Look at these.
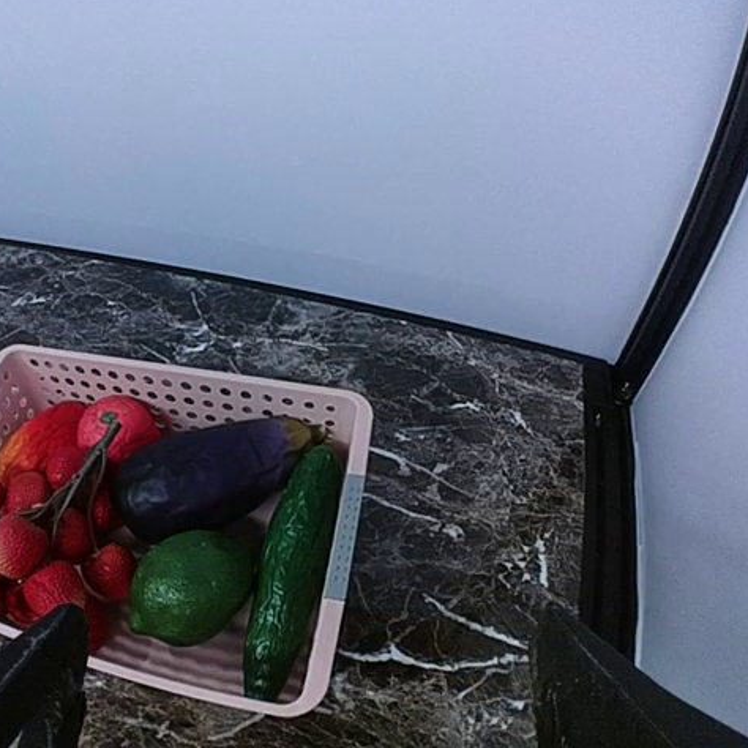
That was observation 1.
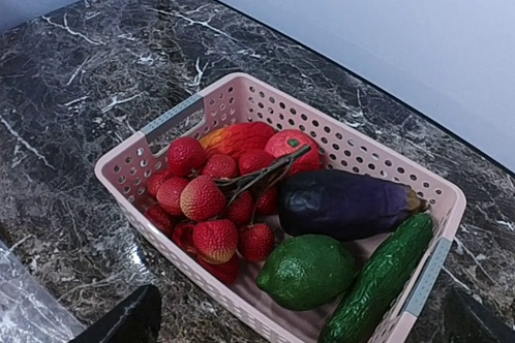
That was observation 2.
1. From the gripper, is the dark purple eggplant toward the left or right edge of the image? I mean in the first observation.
left
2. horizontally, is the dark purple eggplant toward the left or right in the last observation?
right
